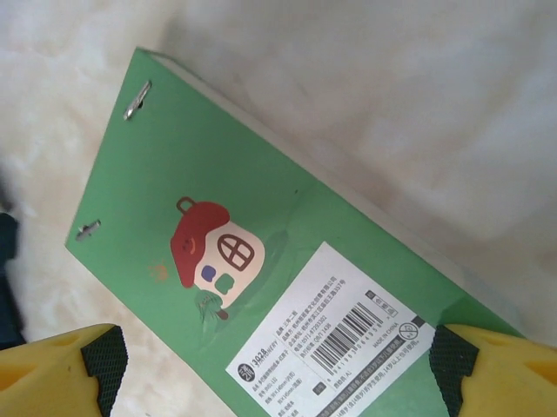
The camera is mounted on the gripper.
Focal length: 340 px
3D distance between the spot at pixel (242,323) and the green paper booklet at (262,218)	3.8cm
